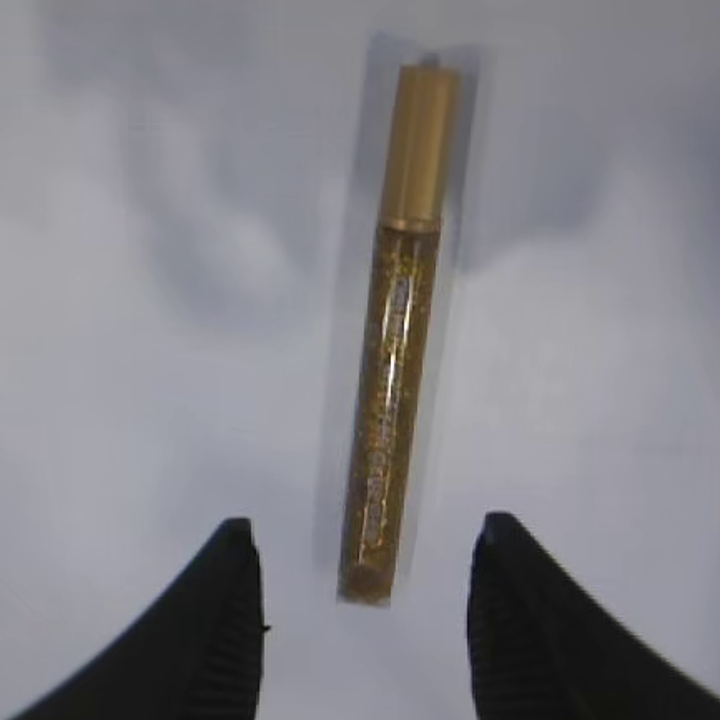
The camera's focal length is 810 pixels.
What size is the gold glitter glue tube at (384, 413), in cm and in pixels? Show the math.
Physical size ≈ 12.9 cm
Edge pixels: (361, 603), (429, 65)
Size in pixels = √((429 − 361)² + (603 − 65)²) = 542 px
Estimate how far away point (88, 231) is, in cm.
19.5
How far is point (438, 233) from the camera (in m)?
0.175
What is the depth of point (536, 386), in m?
0.192
